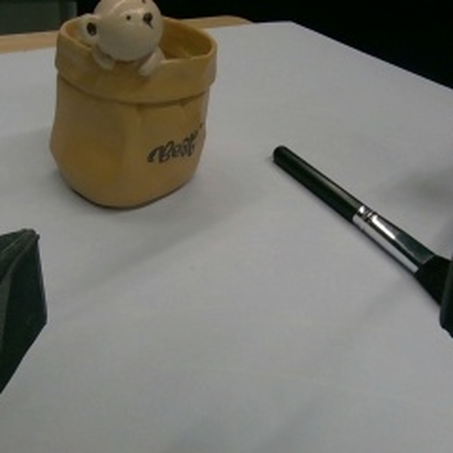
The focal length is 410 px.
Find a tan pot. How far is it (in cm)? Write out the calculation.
Location: (129, 123)
Endpoints: (56, 107), (203, 115)
Apparent size = √((203 - 56)² + (115 - 107)²) = 147 px
Physical size ≈ 7.3 cm
Depth = focal length × physical size / apparent size = 410 × 7.3 / 147 = 20.4 cm
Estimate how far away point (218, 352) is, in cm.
16.4
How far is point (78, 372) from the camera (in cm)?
14.8
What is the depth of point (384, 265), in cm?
22.1
